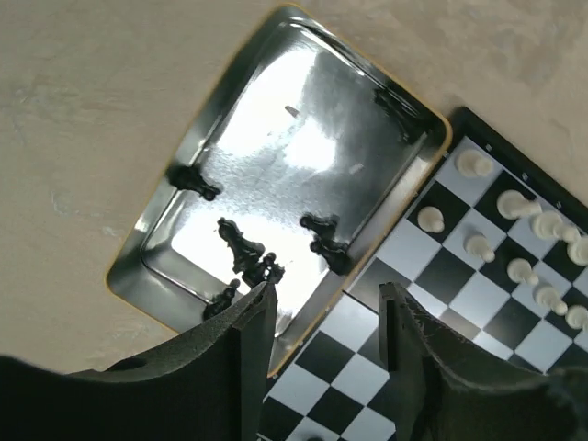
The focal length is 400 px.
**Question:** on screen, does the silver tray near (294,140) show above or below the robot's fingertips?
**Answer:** The silver tray near (294,140) appears above the robot's fingertips in the picture.

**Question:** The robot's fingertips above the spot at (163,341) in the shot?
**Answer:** Yes.

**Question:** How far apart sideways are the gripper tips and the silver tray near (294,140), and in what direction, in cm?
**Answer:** Best guess: 3.0 cm left.

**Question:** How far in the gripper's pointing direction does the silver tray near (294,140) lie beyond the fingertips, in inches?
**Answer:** Close to 5.1 in.

